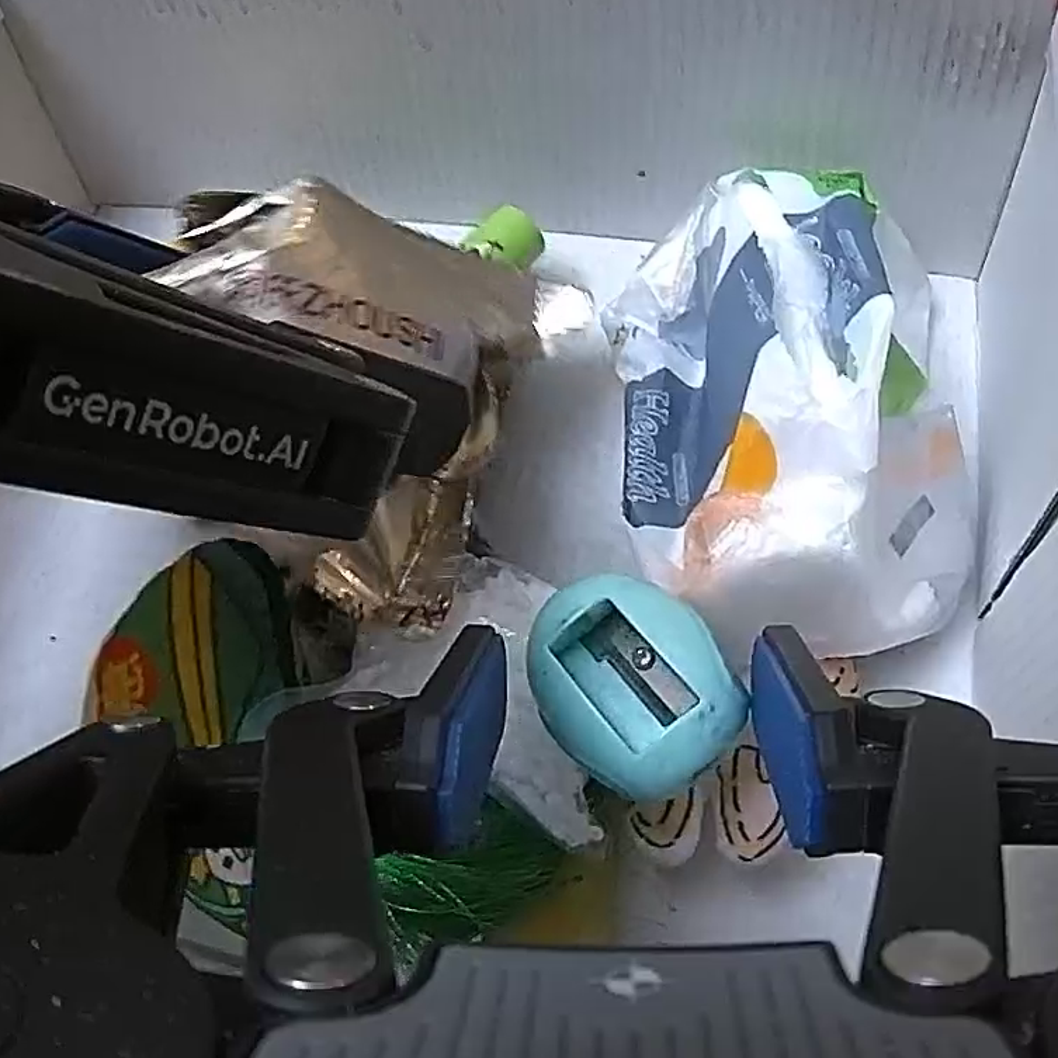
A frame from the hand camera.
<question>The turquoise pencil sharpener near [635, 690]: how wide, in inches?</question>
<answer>1.0</answer>
